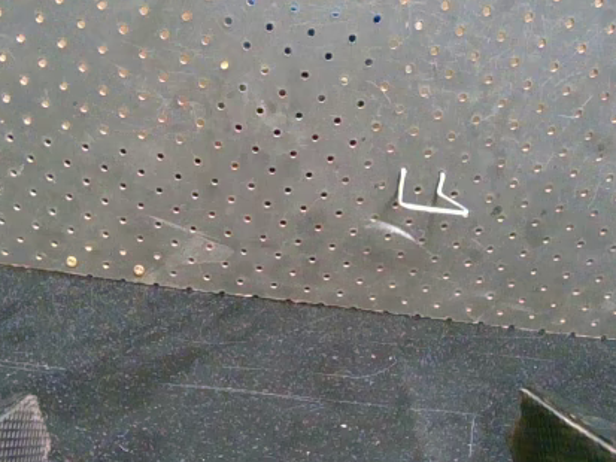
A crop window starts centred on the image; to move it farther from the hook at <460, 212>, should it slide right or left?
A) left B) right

A)

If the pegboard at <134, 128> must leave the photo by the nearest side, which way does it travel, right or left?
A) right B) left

B)

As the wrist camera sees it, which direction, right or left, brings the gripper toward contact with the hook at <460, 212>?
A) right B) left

A)

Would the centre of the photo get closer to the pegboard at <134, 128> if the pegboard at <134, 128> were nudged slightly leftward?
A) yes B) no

B)

